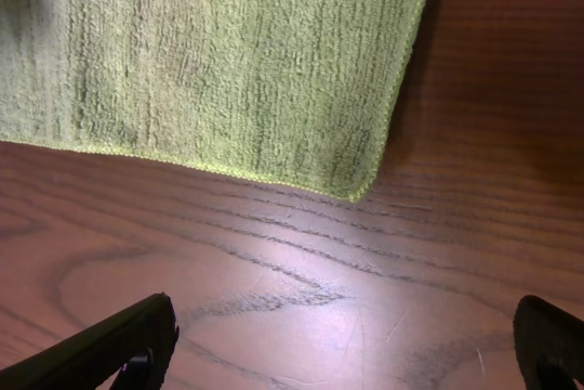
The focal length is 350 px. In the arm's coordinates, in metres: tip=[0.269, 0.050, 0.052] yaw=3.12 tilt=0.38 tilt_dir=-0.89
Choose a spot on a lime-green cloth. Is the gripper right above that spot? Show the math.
Lime-green cloth: at (240, 88)
Where the gripper would land: (376, 251)
Error right in the image ≈ -0.064 m
Error up in the image ≈ 0.073 m
Image right, in the arm's axes = (cos(yaw), sin(yaw)) = (cos(3.12), sin(3.12)) = (-1.000, 0.022)
Image up, in the arm's axes = (-sin(yaw), cos(yaw)) = (-0.022, -1.000)
Move = error right * image right + error up * image up = -0.064 * (-1.000, 0.022) + 0.073 * (-0.022, -1.000) = (0.062, -0.074) m
New position = tip + move = (0.269, 0.050) + (0.062, -0.074) = (0.331, -0.024) m
Length of the move = sqrt(0.062^2 + (-0.074)^2) = 0.097 m
Lined up (within 0.02 m)? 0.097 >= 0.02, so no
